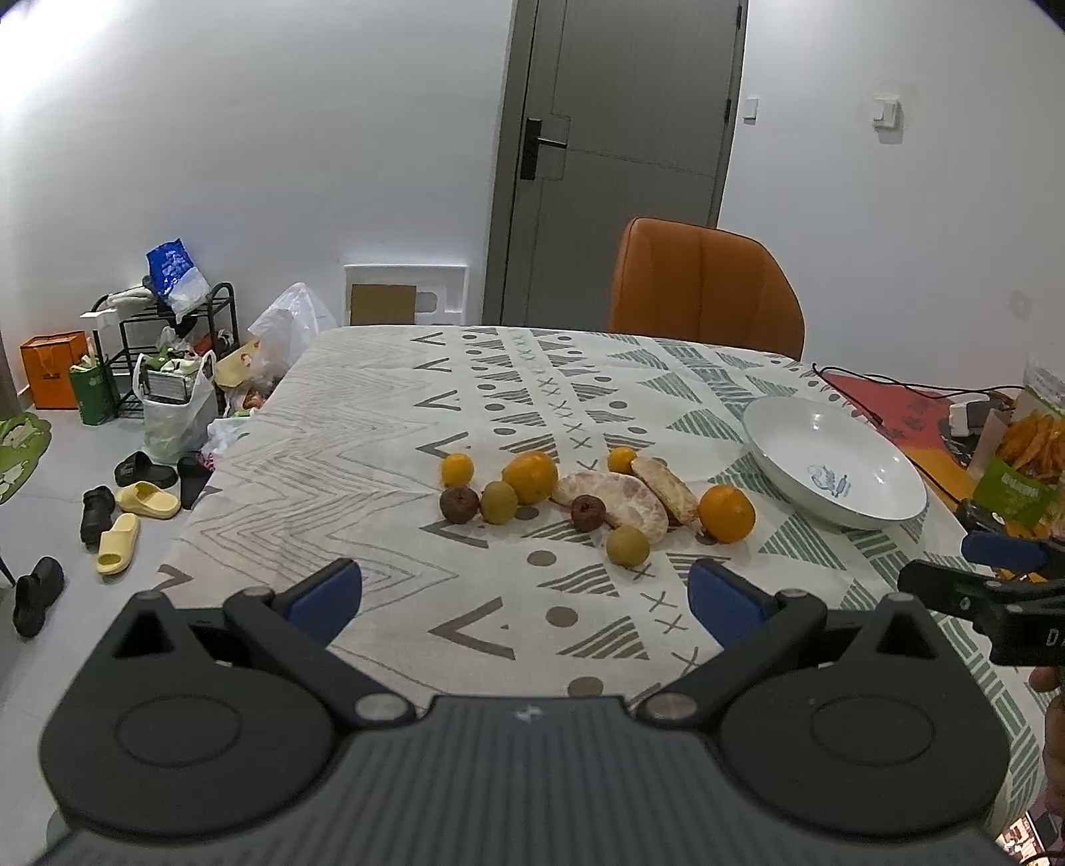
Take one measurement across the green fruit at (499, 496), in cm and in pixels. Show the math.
Physical size ≈ 2.8 cm
Edge pixels: (499, 481), (499, 523)
Size in pixels = 523 - 481 = 42 px
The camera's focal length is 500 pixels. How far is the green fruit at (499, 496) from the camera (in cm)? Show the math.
Depth = focal length × physical size / size in pixels = 500 × 2.8 / 42 = 33.3 cm
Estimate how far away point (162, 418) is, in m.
1.34
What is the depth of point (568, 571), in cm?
29.7
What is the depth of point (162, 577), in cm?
23.6
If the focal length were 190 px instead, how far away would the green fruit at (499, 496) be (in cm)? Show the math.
Depth = focal length × physical size / size in pixels = 190 × 2.8 / 42 = 12.7 cm
